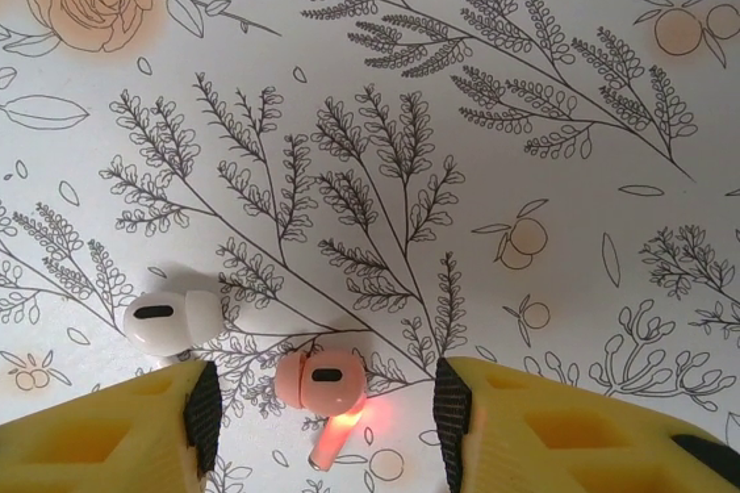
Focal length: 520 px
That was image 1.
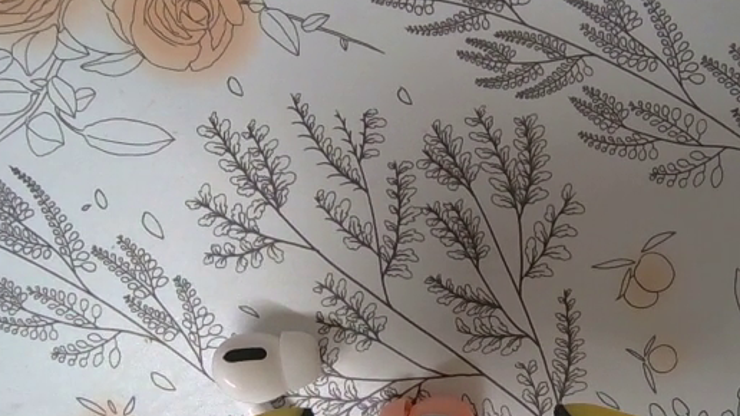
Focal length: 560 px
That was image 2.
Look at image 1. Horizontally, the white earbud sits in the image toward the left.
